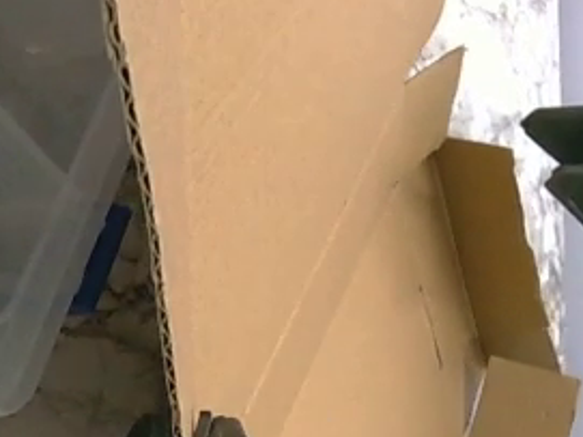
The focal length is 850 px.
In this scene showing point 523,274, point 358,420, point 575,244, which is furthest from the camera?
point 575,244

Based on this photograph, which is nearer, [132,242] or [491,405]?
[132,242]

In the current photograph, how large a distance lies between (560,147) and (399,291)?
0.419 feet

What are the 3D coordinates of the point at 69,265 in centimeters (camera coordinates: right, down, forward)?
(-4.3, 0.9, 16.2)

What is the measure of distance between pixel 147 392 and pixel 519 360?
13.03 inches

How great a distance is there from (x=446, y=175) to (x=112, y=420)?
29.0cm

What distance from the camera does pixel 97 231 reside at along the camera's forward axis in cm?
17.2

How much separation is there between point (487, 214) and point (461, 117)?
0.310 feet

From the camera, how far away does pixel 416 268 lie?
45.1 cm

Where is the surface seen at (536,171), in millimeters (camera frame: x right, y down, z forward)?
(212, -39, 762)

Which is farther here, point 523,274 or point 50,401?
point 523,274

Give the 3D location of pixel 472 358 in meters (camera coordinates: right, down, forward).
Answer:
(0.111, 0.087, 0.524)

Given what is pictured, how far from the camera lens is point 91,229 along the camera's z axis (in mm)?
169

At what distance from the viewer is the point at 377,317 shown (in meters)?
0.403

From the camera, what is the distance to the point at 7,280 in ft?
0.496

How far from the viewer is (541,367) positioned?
0.513 metres

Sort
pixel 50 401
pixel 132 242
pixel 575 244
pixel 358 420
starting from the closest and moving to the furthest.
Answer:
pixel 50 401 → pixel 132 242 → pixel 358 420 → pixel 575 244

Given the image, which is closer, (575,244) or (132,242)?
(132,242)

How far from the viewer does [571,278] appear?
0.880m

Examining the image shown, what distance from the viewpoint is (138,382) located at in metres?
0.246

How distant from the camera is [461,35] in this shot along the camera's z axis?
575mm

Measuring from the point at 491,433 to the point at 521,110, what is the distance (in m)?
0.319
